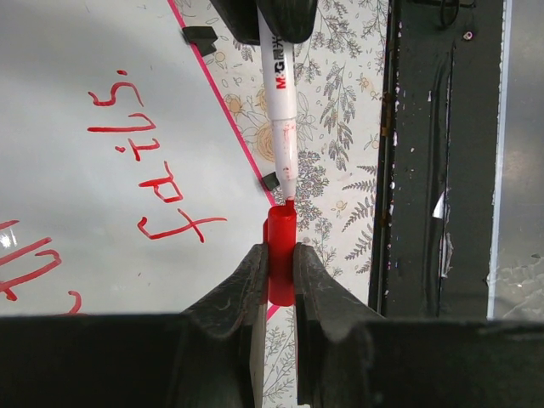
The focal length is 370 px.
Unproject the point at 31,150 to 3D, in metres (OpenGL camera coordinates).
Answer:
(-0.132, 0.029, -0.206)

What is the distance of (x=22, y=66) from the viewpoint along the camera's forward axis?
0.710ft

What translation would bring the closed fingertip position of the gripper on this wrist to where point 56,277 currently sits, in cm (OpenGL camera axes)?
(-11.8, -1.8, -4.6)

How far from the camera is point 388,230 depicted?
1.252 ft

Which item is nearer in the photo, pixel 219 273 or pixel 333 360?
pixel 333 360

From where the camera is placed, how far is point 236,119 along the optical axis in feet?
1.187

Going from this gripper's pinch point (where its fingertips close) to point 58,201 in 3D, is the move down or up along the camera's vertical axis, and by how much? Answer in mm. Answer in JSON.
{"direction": "up", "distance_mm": 22}

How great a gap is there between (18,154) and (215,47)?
217 mm

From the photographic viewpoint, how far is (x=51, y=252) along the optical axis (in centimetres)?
19.7

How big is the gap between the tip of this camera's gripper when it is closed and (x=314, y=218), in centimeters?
22.7

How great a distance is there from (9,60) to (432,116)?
1.187ft

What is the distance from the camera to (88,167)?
22.6 centimetres

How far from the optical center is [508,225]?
39.4cm

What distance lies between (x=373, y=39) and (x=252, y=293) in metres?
0.360

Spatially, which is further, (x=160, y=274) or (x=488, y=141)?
(x=488, y=141)

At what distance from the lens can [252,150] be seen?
364mm

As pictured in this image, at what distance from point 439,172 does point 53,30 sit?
1.179 ft

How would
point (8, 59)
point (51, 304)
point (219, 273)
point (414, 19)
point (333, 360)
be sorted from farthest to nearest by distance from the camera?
point (414, 19) > point (219, 273) > point (8, 59) > point (51, 304) > point (333, 360)

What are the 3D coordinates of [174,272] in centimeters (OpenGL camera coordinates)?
(-6.4, -4.5, -24.6)

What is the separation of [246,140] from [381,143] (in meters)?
0.140

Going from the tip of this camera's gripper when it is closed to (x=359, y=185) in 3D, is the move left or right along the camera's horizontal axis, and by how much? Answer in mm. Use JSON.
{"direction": "right", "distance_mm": 85}

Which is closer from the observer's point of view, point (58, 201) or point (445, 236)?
point (58, 201)

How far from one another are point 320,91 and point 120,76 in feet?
0.626

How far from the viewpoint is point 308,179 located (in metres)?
0.371

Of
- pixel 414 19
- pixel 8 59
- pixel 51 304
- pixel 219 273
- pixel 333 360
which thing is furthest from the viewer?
pixel 414 19

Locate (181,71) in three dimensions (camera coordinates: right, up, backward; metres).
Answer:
(-0.074, 0.109, -0.306)

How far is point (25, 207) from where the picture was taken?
19.6 cm
